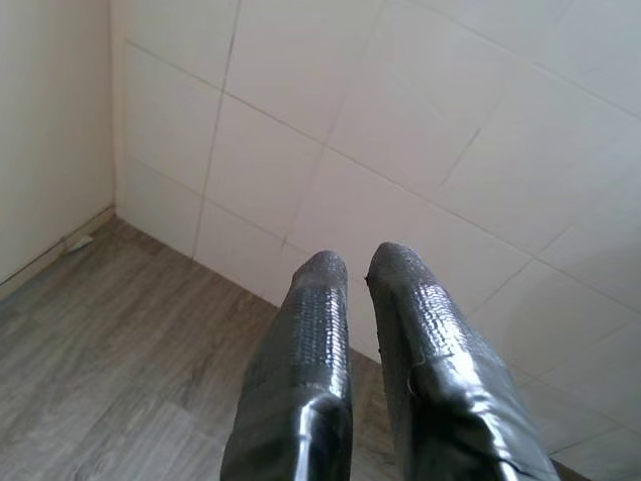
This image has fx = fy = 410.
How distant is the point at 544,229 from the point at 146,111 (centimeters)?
73.2 centimeters.

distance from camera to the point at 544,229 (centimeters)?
61.7 centimeters.

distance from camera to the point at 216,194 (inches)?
33.0 inches.

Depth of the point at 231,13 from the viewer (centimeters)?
59.2 centimeters.

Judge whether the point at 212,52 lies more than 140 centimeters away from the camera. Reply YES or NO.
NO.

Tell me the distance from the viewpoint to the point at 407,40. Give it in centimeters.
52.5 centimeters.

